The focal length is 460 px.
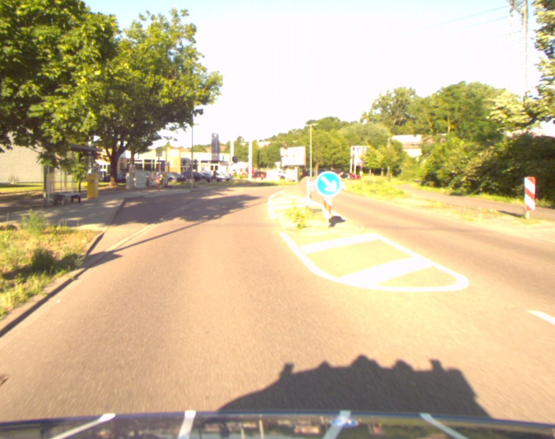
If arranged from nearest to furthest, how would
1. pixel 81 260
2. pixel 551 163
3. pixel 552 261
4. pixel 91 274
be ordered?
pixel 91 274, pixel 81 260, pixel 552 261, pixel 551 163

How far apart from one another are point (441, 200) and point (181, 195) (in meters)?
15.3

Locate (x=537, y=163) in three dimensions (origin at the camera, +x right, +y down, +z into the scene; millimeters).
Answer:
(11239, -2627, 23245)

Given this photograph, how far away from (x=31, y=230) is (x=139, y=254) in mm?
2499

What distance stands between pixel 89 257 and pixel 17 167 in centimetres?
3108

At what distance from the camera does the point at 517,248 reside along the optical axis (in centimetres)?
1117

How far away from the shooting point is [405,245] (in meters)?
10.5

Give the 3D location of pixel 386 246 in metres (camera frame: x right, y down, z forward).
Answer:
(2.07, 0.54, 10.17)

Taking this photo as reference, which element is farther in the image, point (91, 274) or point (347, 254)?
point (347, 254)

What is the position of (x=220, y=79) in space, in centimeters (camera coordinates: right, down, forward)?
(-477, -1086, 3455)

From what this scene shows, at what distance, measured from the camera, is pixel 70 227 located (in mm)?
12396

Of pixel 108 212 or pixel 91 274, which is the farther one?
pixel 108 212

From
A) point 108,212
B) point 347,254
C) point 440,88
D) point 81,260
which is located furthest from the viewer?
point 440,88

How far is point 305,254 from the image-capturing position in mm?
9037

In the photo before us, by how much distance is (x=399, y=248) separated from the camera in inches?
395

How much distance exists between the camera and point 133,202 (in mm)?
22064

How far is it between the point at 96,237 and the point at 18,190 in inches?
760

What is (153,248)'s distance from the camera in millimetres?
10006

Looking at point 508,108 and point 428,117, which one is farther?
point 428,117

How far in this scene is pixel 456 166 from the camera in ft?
110

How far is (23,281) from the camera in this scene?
20.3ft

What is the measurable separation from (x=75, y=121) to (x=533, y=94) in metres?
19.0

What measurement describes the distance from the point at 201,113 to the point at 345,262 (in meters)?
33.0
